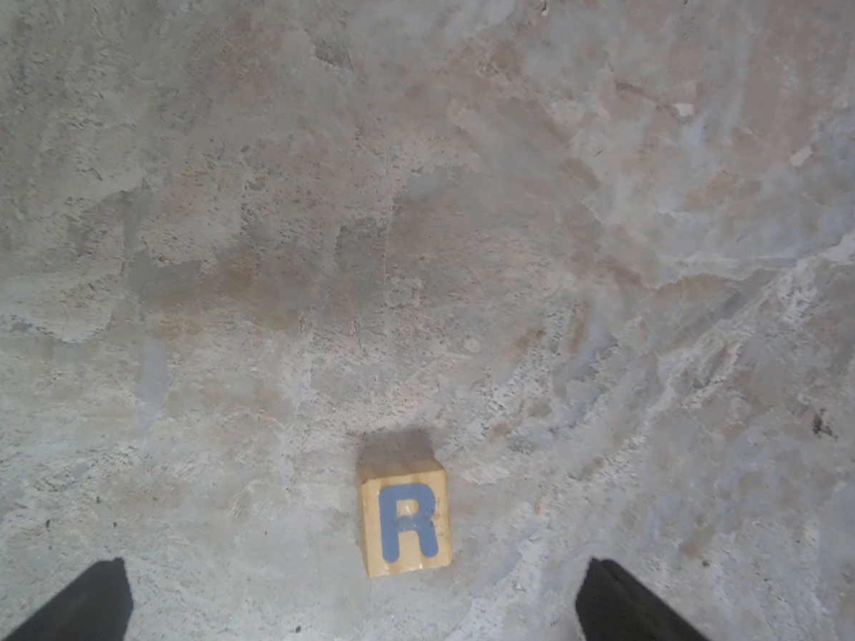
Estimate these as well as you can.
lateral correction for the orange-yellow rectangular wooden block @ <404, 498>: right
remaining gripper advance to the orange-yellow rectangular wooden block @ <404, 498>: 0.056 m
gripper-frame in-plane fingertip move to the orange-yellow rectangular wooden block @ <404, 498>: right: 0.018 m, down: 0.038 m
